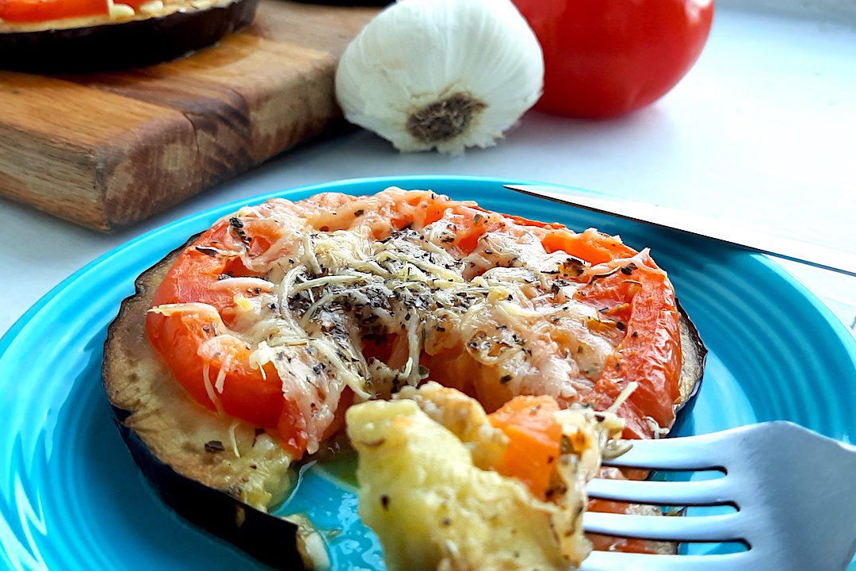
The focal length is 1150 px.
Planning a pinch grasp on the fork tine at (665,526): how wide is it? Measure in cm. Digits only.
0.4
